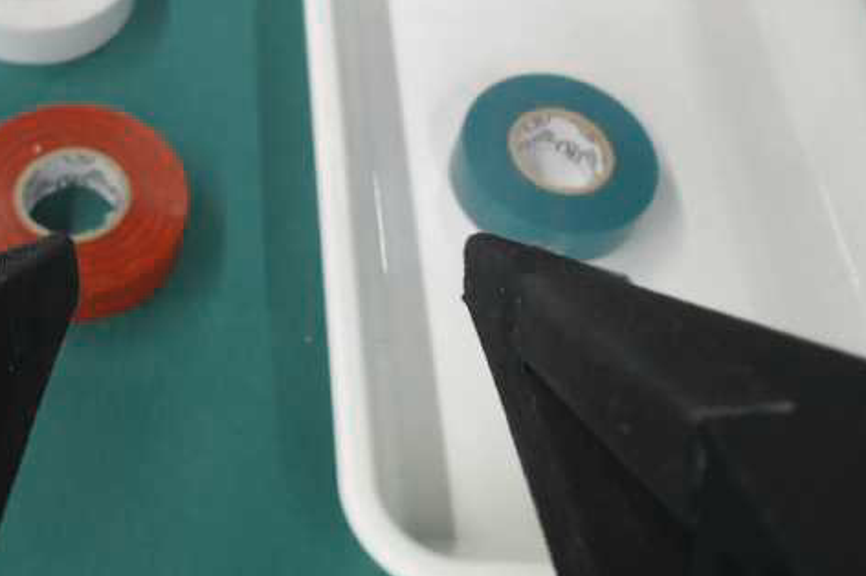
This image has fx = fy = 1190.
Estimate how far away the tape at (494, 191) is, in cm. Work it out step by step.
Actual span ≈ 6.8 cm
Edges: (459, 132), (653, 192)
Apparent span = √((653 - 459)² + (192 - 132)²) = 203 px
Distance = focal length · actual span / apparent span = 1190 · 6.8 / 203 = 39.9 cm
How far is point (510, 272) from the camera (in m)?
0.13
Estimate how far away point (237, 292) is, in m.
0.38
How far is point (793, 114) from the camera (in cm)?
46.3
